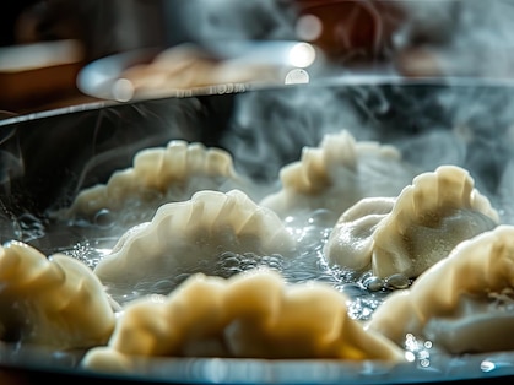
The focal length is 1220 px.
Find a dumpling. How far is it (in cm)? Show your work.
Position in the image: (242, 324)
Edge pixels: (85, 356), (396, 346)
Size in pixels = √((396 − 85)² + (356 − 346)²) = 311 px
True size ≈ 8.8 cm
Depth = focal length × true size / size in pixels = 1220 × 8.8 / 311 = 34.5 cm
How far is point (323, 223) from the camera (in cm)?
51.3
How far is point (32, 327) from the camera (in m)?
0.38
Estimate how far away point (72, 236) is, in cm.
50.0
